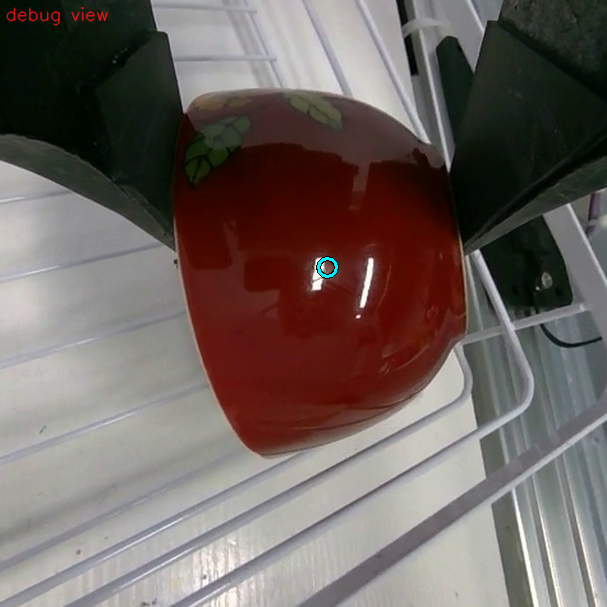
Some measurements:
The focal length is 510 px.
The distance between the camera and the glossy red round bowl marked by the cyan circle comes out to 0.10 m.
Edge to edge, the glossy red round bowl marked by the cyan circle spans 0.07 m.
